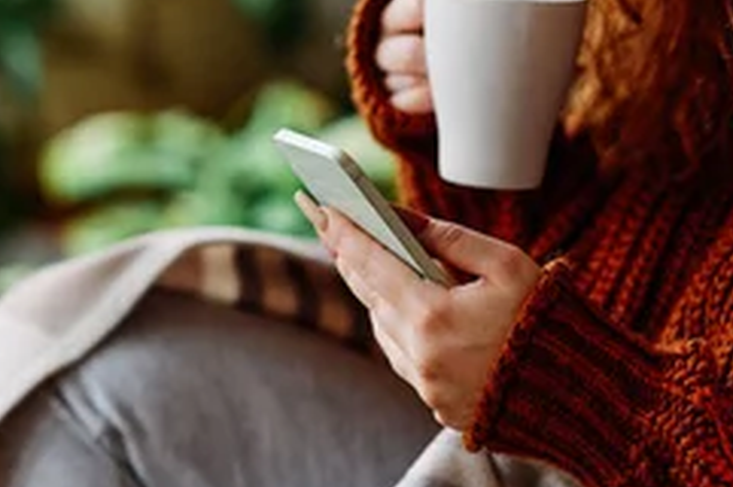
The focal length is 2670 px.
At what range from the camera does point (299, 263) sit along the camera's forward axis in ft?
5.31

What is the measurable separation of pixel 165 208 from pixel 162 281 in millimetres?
778

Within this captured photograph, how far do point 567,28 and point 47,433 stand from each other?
41cm

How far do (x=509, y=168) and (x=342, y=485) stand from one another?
26 cm

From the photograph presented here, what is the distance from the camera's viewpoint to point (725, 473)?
1.28 m

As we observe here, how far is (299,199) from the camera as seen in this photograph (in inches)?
53.0

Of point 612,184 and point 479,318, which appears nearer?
point 479,318

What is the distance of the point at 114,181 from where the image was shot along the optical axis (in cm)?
234

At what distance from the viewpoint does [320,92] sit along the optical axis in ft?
8.56

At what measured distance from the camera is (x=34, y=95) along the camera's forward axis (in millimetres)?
2528

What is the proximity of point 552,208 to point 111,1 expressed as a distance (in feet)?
3.30

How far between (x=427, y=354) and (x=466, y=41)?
0.18 metres

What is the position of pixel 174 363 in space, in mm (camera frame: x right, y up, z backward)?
(-113, -71, -1582)

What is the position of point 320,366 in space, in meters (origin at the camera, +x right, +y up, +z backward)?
(-0.03, -0.07, -1.61)

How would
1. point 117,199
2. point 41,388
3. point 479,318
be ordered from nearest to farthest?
point 479,318 → point 41,388 → point 117,199

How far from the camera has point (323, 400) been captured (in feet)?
5.25

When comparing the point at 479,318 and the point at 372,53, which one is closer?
the point at 479,318

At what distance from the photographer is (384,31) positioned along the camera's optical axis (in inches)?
63.5

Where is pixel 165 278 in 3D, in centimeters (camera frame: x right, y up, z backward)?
(-12, -2, -160)

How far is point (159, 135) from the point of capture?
238cm

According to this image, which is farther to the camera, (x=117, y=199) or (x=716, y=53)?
(x=117, y=199)

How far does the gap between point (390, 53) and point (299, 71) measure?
1037 mm

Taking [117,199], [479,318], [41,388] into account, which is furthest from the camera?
[117,199]
